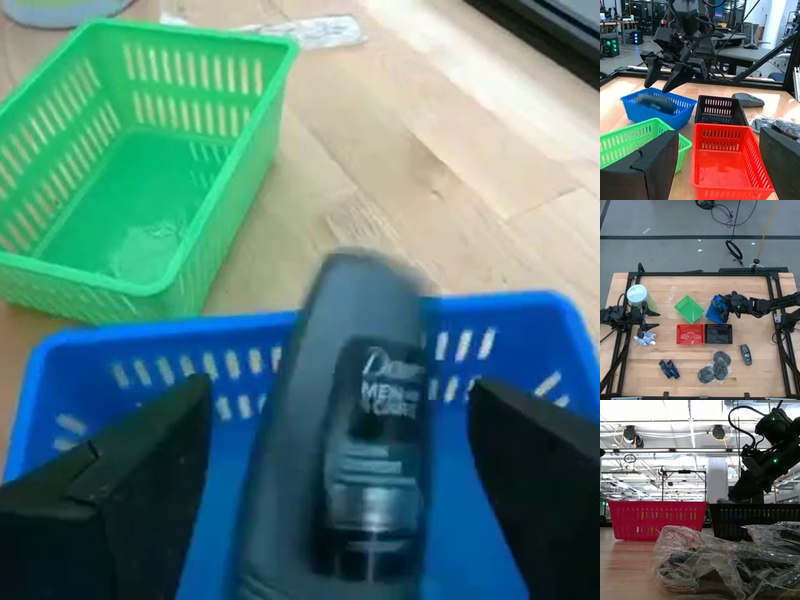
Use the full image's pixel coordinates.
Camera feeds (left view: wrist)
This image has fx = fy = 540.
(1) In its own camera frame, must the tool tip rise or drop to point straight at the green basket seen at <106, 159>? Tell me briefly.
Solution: Up, in the camera frame.
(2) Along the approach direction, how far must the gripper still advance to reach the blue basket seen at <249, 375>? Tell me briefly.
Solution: Around 5.7 centimetres forward.
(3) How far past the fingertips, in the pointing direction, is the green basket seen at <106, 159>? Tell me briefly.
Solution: 20.9 centimetres.
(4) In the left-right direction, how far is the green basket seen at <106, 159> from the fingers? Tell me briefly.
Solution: About 10.7 centimetres left.
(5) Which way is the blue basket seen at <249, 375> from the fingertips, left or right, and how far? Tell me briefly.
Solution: Close to 2.1 centimetres left.
